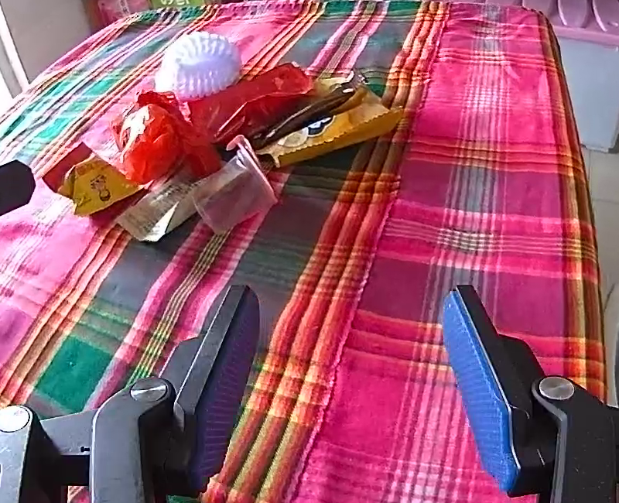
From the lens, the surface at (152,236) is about 26.7 cm away.
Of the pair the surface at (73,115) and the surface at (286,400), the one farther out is the surface at (73,115).
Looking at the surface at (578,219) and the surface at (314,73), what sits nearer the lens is the surface at (578,219).
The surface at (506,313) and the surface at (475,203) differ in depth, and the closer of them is the surface at (506,313).
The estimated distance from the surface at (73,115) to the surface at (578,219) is 44.1 cm.
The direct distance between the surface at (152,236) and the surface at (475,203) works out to 18.4 cm.
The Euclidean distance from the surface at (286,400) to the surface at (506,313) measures 10.3 cm.
